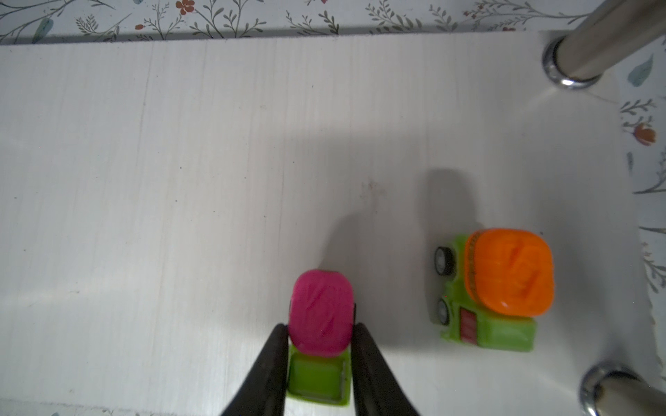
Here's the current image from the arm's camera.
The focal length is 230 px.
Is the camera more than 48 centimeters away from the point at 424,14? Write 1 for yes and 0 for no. 0
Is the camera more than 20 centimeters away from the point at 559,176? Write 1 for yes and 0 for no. 0
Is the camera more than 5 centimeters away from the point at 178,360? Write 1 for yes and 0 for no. 1
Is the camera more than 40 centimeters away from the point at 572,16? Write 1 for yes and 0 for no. 0
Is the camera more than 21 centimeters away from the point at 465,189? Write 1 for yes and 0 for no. 0
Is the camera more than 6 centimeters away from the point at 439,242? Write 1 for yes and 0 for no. 1
